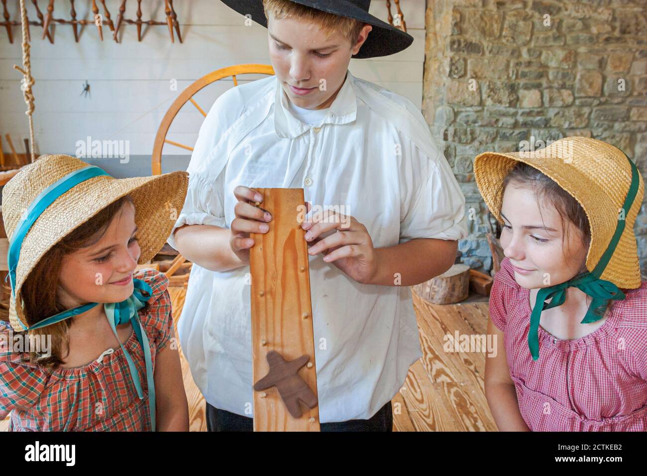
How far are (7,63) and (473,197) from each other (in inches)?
139

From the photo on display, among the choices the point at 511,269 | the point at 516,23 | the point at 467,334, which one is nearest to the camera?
the point at 511,269

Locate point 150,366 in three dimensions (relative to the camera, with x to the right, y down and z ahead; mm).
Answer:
(-318, 236, 966)

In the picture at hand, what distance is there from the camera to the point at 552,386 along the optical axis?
912 mm

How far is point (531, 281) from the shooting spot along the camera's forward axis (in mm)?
838

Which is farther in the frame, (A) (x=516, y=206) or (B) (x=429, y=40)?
(B) (x=429, y=40)

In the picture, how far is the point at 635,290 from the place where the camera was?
919 millimetres

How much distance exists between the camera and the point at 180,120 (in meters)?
3.95

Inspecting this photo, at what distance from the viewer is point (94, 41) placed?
3811mm

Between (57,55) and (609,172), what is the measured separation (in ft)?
13.2

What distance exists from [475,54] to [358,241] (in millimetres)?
3134

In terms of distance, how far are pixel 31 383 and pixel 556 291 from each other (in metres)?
0.88

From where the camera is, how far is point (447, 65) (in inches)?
139

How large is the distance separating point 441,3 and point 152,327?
3.36 m

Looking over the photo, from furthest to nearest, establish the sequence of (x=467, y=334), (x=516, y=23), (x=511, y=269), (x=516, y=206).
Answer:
(x=516, y=23) → (x=467, y=334) → (x=511, y=269) → (x=516, y=206)

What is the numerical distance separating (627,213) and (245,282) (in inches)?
25.5

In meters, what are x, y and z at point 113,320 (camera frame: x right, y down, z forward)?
(-0.37, 0.15, 0.92)

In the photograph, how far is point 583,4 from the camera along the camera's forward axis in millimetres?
3521

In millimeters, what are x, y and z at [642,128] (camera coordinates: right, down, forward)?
(2266, -780, 3730)

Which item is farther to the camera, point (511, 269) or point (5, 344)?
point (511, 269)

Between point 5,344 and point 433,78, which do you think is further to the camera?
point 433,78

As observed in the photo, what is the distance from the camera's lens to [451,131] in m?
3.67

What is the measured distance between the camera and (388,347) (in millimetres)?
1044
